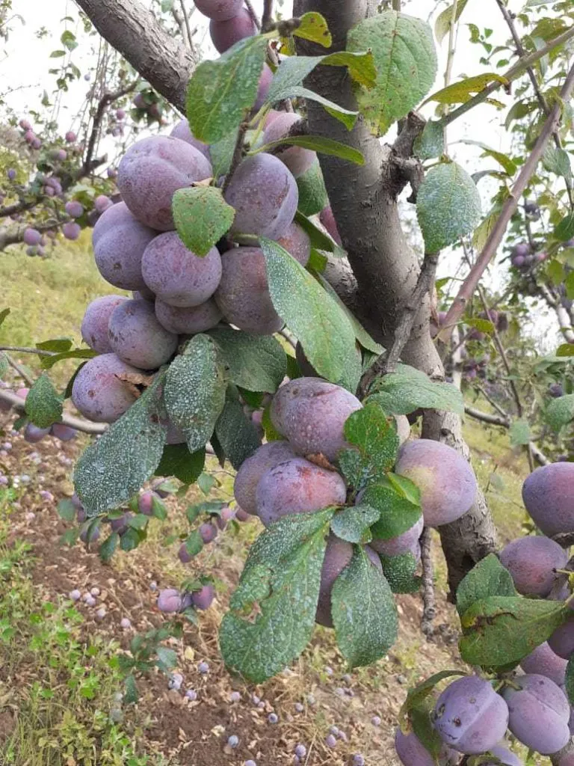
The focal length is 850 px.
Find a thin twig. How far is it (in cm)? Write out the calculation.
Pixel: (427, 584)
Edge pixels: (425, 527), (428, 638)
Apparent span = sqrt((428 - 425)^2 + (638 - 527)^2) = 111 px
True span: about 5.5 cm
Depth = focal length * true span / apparent span = 850 * 5.5 / 111 = 42.1 cm
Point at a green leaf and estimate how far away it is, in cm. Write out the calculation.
Pixel: (276, 598)
Edge pixels: (246, 677), (309, 513)
Apparent span = sqrt((309 - 246)^2 + (677 - 513)^2) = 176 px
True span: about 7.2 cm
Depth = focal length * true span / apparent span = 850 * 7.2 / 176 = 34.8 cm
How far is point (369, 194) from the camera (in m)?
0.46
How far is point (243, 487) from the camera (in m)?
0.40
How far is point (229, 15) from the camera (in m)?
0.50
